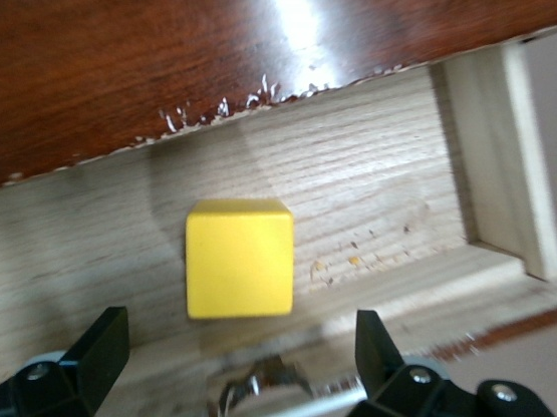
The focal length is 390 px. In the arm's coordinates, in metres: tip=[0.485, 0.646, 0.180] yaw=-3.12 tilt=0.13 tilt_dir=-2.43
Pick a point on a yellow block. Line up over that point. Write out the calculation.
Yellow block: pixel (240, 259)
Going straight down, the gripper lands at: (244, 302)
Gap right in the image ≈ -0.002 m
Gap up in the image ≈ 0.021 m
Image right, in the arm's axes = (cos(yaw), sin(yaw)) = (cos(-3.12), sin(-3.12)) = (-1.000, -0.022)
Image up, in the arm's axes = (-sin(yaw), cos(yaw)) = (0.022, -1.000)
Move = gap right * image right + gap up * image up = -0.002 * (-1.000, -0.022) + 0.021 * (0.022, -1.000) = (0.002, -0.021) m
New position = tip + move = (0.485, 0.646) + (0.002, -0.021) = (0.487, 0.625) m
Distance to move = sqrt(0.002^2 + (-0.021)^2) = 0.021 m
Lined up to begin with (within 0.02 m)? 0.021 >= 0.02, so no
